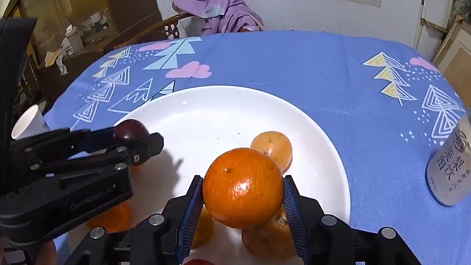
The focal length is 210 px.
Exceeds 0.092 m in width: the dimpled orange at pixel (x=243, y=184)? No
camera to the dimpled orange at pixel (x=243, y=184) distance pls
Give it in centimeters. It's roughly 10.0 cm from the lens.
